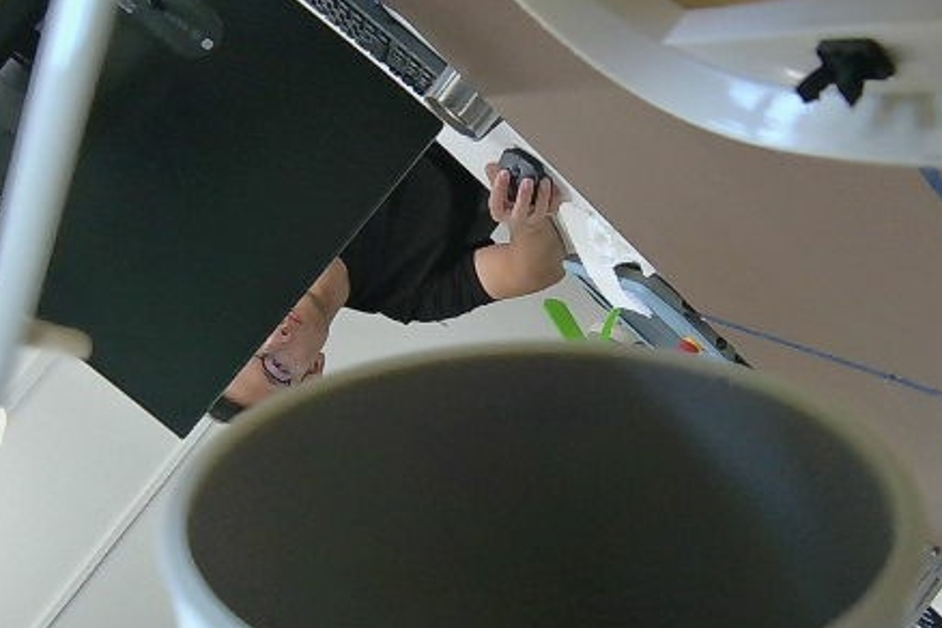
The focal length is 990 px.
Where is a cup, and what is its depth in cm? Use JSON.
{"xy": [527, 598], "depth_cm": 15.3}
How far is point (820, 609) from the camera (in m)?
0.136
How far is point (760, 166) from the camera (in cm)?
54.4
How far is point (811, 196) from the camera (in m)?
0.531
